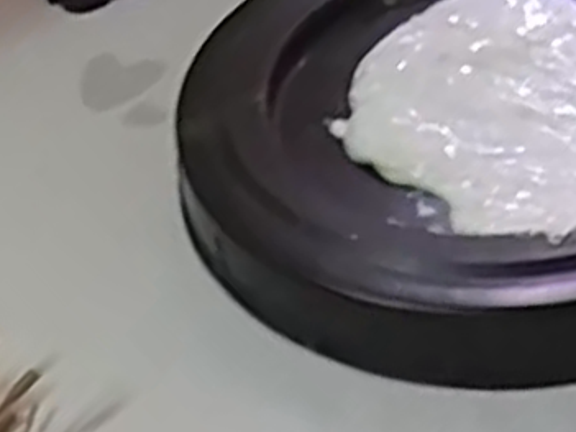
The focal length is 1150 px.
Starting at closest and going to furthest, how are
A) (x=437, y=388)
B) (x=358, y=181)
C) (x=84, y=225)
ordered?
1. (x=437, y=388)
2. (x=358, y=181)
3. (x=84, y=225)

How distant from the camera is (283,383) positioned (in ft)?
1.44

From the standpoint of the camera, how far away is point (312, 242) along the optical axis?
44.5 cm

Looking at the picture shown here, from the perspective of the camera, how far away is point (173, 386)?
0.45 metres

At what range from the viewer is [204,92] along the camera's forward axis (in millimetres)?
520

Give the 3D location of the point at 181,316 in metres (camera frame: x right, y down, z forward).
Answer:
(-0.044, 0.041, 0.475)

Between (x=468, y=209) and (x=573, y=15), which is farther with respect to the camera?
(x=573, y=15)

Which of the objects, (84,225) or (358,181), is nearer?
(358,181)

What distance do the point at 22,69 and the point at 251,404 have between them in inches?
10.91

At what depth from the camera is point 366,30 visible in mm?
558

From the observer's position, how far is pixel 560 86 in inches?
20.02

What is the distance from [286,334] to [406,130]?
4.10 inches

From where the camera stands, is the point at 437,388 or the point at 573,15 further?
the point at 573,15

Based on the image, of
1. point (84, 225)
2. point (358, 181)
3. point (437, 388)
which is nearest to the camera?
point (437, 388)

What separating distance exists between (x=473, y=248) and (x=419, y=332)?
0.126ft

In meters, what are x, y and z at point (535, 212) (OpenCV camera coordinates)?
(0.098, -0.001, 0.452)

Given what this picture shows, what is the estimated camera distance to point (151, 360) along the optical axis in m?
0.46

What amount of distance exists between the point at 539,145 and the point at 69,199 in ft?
0.73

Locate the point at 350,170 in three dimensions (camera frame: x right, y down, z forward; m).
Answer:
(0.027, -0.020, 0.489)

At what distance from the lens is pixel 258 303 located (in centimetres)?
46.5

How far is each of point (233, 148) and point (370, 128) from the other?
0.06m

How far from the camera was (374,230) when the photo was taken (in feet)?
1.47

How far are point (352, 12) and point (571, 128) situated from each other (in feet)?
0.45
